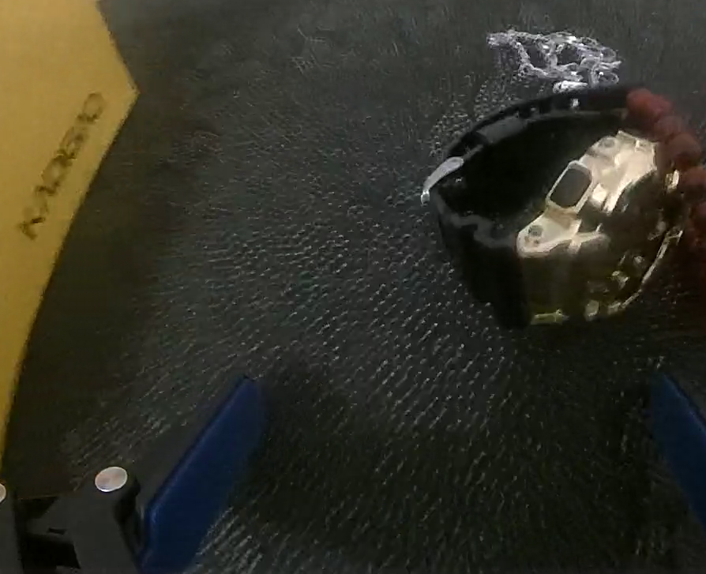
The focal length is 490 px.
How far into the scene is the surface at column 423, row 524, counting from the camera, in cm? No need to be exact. Roughly 9 centimetres.
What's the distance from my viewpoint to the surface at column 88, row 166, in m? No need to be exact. About 0.18 metres.
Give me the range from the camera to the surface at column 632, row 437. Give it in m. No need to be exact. The camera is 0.09 metres from the surface at column 632, row 437.
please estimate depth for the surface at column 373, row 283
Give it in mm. The surface at column 373, row 283 sits about 128 millimetres away.
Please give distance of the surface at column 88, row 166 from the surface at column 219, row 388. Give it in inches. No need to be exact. About 5 inches apart.
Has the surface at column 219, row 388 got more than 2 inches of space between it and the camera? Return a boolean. True
